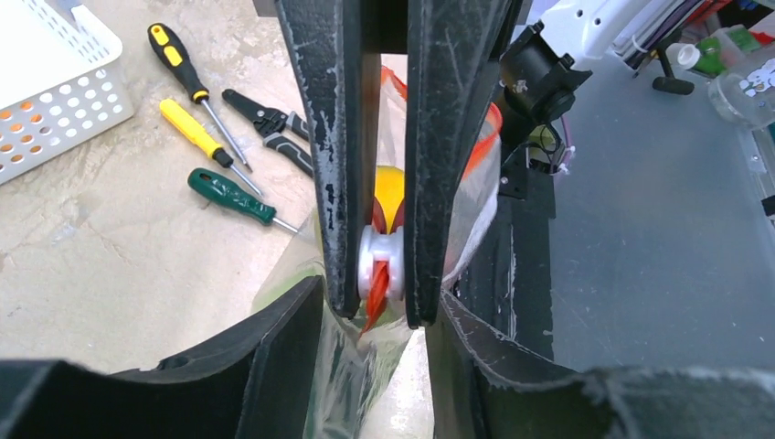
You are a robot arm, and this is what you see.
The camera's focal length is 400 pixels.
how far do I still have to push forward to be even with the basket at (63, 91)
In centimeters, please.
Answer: about 21.1 cm
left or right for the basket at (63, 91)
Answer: left
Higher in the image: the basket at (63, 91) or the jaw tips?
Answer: the basket at (63, 91)
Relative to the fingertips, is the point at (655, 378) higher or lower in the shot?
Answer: lower
